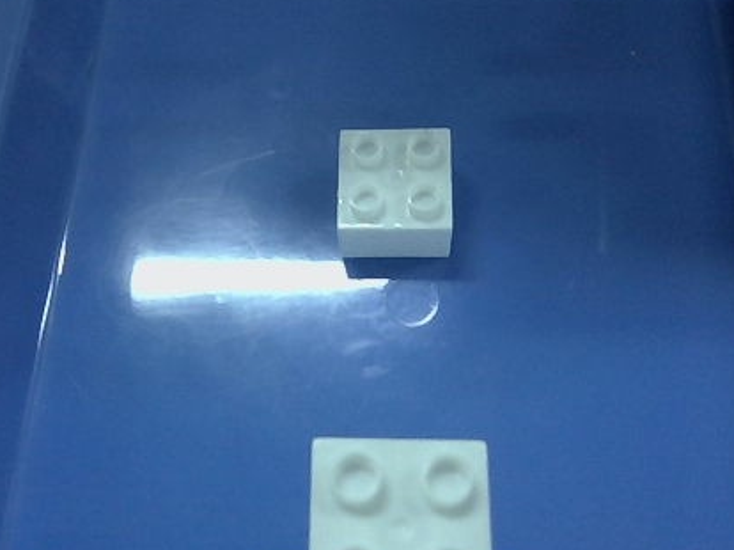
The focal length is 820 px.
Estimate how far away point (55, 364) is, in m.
0.241
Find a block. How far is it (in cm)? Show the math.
Position in the image: (399, 549)
Edge pixels: (311, 533), (490, 533)
Size in the image = 490 - 311 = 179 px
True size ≈ 3.1 cm
Depth = focal length × true size / size in the image = 820 × 3.1 / 179 = 14.2 cm
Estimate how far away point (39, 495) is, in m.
0.228
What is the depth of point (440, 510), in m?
0.143
